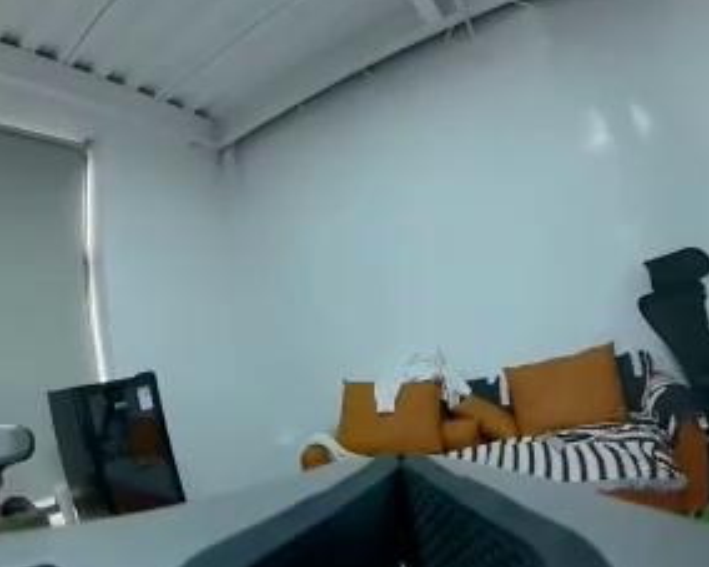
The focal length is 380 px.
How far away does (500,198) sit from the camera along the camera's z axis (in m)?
1.882

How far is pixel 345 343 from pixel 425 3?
6.799 feet

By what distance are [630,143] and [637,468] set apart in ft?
4.938

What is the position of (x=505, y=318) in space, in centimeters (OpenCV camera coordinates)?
(78.7, 18.9, 187.3)

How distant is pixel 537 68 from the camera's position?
5.756 ft

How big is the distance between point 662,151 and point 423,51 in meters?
1.525

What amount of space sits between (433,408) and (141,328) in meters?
1.746

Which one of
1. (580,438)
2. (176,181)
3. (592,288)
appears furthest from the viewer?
(176,181)

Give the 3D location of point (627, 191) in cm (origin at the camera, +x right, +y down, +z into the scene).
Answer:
(133.8, -45.2, 154.3)

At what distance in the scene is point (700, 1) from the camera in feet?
4.080

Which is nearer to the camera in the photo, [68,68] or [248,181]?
[68,68]

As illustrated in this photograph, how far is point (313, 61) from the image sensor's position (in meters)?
2.388

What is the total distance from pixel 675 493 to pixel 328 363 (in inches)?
77.65

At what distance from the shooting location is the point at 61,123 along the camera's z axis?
202.3cm

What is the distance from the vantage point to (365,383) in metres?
1.934

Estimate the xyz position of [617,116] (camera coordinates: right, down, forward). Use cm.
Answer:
(133.1, -85.7, 154.9)

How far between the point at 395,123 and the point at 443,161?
1.363ft

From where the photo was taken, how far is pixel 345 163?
7.830 ft

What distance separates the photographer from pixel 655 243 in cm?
147.9

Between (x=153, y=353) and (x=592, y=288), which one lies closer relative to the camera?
(x=592, y=288)

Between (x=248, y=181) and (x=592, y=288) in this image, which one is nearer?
(x=592, y=288)

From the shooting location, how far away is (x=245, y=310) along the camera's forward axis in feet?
9.267

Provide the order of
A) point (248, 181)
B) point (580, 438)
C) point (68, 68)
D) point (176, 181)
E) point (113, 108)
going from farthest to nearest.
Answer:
1. point (248, 181)
2. point (176, 181)
3. point (113, 108)
4. point (68, 68)
5. point (580, 438)
